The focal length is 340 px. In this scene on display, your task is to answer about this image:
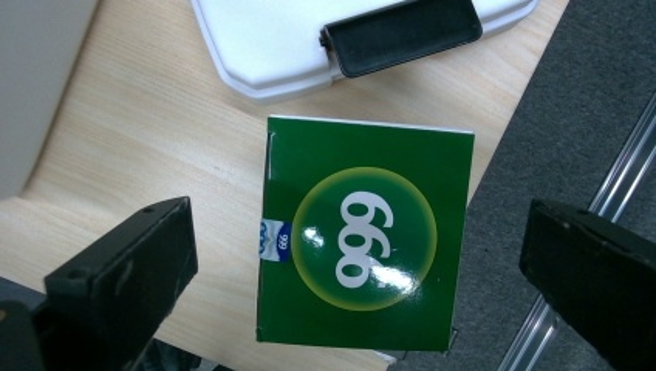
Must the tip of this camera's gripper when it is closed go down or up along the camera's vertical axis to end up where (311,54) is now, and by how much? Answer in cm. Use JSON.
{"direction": "up", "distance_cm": 7.0}

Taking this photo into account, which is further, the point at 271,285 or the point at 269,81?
the point at 269,81

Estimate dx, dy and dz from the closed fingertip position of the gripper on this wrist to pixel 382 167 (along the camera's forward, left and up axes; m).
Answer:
(0.008, -0.011, 0.013)

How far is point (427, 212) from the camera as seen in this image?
122 millimetres

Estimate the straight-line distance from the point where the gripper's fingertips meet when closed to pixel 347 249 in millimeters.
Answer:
20

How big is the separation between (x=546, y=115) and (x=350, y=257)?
36.15 inches

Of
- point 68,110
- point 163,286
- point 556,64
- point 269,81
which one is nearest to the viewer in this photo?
point 163,286

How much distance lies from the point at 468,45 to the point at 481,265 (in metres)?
0.818

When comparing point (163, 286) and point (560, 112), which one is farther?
point (560, 112)

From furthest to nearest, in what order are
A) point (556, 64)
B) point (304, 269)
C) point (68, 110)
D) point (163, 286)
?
point (556, 64) → point (68, 110) → point (304, 269) → point (163, 286)

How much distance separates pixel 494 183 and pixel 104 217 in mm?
866

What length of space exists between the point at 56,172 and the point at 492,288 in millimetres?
961

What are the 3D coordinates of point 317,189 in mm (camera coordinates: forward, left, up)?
(121, 3, -2)

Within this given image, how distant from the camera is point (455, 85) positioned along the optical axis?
0.636ft

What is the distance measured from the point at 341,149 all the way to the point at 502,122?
127mm

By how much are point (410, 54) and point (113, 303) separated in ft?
0.462

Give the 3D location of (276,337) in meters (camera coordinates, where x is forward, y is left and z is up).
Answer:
(0.127, 0.019, -0.058)

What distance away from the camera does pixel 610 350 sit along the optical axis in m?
0.066

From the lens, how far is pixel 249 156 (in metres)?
0.195

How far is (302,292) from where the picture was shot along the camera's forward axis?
125mm

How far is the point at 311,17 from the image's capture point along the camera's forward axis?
161 mm

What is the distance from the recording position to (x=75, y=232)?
0.197m

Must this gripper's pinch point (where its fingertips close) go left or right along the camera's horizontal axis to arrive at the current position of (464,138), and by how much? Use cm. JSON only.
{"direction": "right", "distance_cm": 4.0}

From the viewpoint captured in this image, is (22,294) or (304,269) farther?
(22,294)

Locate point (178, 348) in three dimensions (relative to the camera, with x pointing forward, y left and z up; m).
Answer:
(0.207, 0.092, -0.101)

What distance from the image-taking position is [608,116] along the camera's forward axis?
0.840 m

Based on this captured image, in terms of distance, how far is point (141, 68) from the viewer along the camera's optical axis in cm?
18.8
